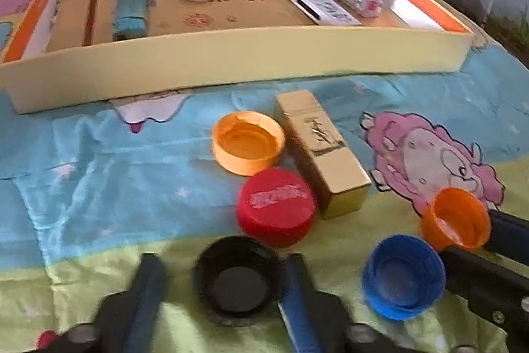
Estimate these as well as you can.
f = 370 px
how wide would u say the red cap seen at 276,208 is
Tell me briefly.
The width of the red cap seen at 276,208 is 0.029 metres.
